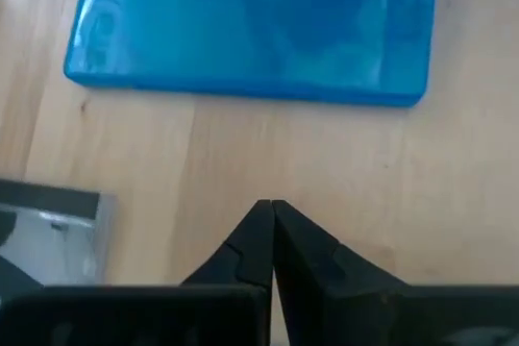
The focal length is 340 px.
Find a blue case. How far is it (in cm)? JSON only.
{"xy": [297, 36], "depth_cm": 14.4}
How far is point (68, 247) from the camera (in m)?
0.165
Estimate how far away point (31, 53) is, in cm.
19.8
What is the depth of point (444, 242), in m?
0.126
